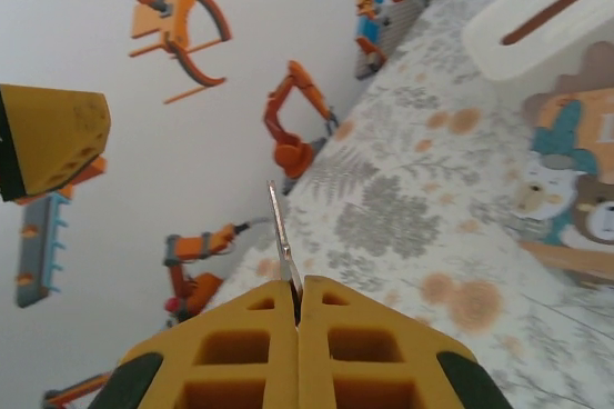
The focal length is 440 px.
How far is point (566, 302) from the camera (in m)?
0.32
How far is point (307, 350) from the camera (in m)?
0.07
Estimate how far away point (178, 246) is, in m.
0.71
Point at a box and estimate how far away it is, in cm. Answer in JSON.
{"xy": [579, 217], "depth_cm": 27.6}
